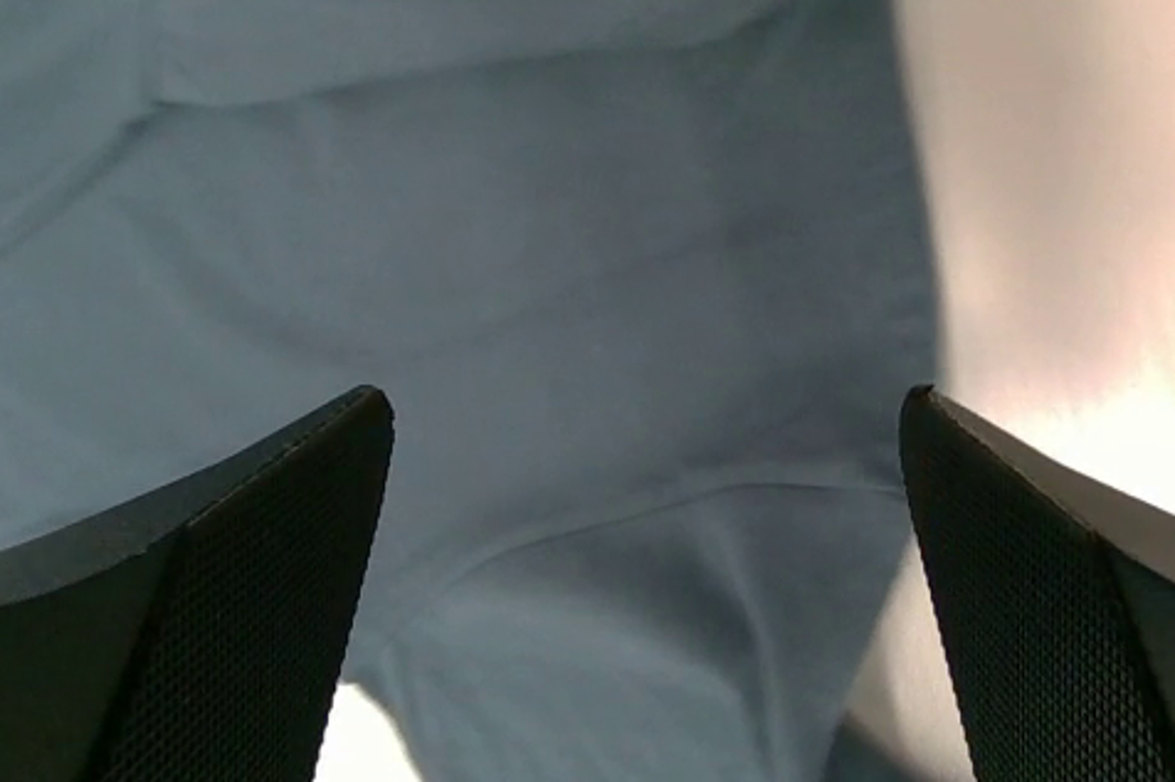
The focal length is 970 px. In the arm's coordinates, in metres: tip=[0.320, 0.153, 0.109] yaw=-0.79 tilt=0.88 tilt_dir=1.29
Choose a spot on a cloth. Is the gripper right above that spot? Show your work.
Cloth: pixel (423, 48)
Spot straight below the gripper: (849, 304)
Gap right in the image ≈ -0.125 m
Gap up in the image ≈ 0.067 m
Image right, in the arm's axes = (cos(yaw), sin(yaw)) = (cos(-0.79), sin(-0.79)) = (0.704, -0.710)
Image up, in the arm's axes = (-sin(yaw), cos(yaw)) = (0.710, 0.704)
Move = gap right * image right + gap up * image up = -0.125 * (0.704, -0.710) + 0.067 * (0.710, 0.704) = (-0.040, 0.136) m
Goal = tip + move = (0.320, 0.153) + (-0.040, 0.136) = (0.280, 0.289) m
Length of the move = sqrt((-0.040)^2 + 0.136^2) = 0.142 m
Lined up (within 0.02 m)? 0.142 >= 0.02, so no
